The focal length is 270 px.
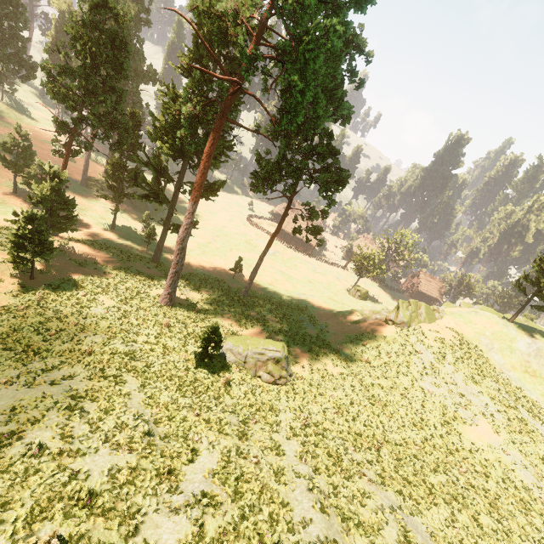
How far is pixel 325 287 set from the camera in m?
54.6

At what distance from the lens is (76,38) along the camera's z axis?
77.8ft

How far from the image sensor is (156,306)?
85.4 ft

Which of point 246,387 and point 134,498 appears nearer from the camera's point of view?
point 134,498

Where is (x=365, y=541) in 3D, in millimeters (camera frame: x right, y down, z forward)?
(3852, 11069, 11156)

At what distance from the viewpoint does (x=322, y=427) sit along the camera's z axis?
1811 centimetres

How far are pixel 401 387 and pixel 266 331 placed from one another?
43.9 ft

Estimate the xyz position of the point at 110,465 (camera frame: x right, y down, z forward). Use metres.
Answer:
(-5.84, 6.98, 9.81)

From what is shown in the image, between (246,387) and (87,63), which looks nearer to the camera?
(246,387)

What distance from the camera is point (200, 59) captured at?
87.5 feet

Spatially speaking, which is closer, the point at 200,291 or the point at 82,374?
the point at 82,374

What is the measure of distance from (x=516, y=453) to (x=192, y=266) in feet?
127

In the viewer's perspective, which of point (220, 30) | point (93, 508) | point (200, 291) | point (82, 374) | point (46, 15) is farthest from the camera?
point (46, 15)

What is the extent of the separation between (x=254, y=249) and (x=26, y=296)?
4244cm

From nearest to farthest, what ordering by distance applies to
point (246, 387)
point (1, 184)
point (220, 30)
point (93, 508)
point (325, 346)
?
1. point (93, 508)
2. point (246, 387)
3. point (220, 30)
4. point (325, 346)
5. point (1, 184)

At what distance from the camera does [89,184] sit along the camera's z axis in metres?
50.2

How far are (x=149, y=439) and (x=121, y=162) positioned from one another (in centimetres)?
3476

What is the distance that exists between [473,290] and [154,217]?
84797mm

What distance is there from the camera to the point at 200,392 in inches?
656

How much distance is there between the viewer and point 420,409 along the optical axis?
864 inches

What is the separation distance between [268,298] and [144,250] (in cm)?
1865

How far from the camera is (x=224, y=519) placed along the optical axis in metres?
9.44

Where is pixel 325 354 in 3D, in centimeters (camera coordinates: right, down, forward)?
(521, 812, 2666)
